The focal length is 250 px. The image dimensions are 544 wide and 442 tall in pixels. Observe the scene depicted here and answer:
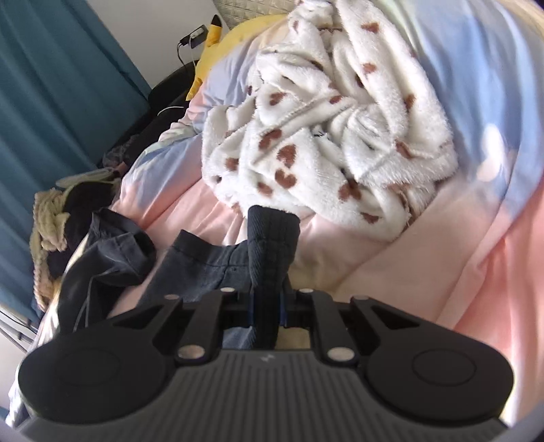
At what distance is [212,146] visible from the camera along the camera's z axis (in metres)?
0.36

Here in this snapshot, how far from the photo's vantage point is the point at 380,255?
0.587 feet

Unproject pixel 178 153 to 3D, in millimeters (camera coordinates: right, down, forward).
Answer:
(-144, -107, 388)

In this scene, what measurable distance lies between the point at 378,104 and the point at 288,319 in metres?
0.22

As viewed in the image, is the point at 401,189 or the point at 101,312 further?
the point at 101,312

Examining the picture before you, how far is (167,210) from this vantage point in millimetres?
363

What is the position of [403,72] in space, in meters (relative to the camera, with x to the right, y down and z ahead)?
(0.137, -0.147, 0.197)

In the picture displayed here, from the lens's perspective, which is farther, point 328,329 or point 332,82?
point 332,82

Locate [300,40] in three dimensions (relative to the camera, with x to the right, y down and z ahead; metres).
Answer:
(0.042, -0.221, 0.256)

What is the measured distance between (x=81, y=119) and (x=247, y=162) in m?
1.53

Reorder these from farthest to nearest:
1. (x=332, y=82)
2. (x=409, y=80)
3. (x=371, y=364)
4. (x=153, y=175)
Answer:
(x=153, y=175), (x=332, y=82), (x=409, y=80), (x=371, y=364)

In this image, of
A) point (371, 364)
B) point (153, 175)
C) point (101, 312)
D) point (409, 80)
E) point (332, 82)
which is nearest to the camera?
point (371, 364)

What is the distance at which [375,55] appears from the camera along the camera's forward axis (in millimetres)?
210

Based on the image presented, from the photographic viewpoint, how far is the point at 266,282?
0.351ft

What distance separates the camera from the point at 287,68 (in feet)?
0.84

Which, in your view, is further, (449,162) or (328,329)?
(449,162)

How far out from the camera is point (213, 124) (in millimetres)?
375

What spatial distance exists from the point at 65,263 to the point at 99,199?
1.122ft

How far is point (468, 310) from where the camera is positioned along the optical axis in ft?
0.38

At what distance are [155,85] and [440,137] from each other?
1.80 metres

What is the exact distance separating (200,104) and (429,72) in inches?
21.20

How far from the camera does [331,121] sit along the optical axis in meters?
0.23

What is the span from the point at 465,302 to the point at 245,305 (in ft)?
0.45
